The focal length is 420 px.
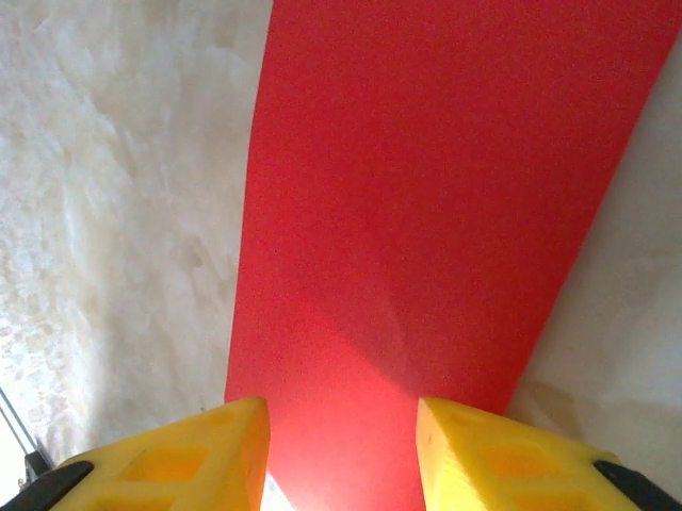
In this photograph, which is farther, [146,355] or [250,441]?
[146,355]

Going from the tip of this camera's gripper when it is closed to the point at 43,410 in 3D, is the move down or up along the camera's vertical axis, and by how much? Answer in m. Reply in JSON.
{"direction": "down", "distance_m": 0.089}

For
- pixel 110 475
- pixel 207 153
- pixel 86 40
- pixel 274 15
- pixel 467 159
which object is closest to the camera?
pixel 110 475

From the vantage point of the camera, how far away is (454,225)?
0.10m

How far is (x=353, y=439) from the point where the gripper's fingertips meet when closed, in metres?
0.04

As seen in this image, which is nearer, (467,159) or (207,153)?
(467,159)

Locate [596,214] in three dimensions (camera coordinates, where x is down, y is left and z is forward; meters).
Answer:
(-0.009, -0.049, 0.079)

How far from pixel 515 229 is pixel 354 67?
0.187 ft

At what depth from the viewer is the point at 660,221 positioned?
2.88 inches

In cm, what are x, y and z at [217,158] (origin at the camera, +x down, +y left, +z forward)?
(-3.6, 4.3, 14.6)

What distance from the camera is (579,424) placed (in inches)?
3.43

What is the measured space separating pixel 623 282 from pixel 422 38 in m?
0.07

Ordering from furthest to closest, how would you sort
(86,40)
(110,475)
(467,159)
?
1. (86,40)
2. (467,159)
3. (110,475)

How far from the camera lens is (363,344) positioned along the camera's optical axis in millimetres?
119

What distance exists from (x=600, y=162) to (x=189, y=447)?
3.52 inches

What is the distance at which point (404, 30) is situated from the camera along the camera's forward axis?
0.10m

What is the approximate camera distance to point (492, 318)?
0.09 meters

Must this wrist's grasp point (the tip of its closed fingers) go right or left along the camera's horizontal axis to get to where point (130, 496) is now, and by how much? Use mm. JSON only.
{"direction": "left", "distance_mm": 30}

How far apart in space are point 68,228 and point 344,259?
0.666ft

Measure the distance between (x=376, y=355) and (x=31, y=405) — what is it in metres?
0.39

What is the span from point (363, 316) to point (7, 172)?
0.31 meters

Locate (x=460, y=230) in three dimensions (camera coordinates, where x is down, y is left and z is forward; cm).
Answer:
(-0.7, -2.7, 9.6)

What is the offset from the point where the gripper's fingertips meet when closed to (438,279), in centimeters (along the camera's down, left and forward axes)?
(-3.1, -2.3, 0.8)

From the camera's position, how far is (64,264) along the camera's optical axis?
257mm

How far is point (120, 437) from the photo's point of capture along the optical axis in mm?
246

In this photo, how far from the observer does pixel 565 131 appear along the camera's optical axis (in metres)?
0.08

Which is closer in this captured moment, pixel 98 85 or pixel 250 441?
pixel 250 441
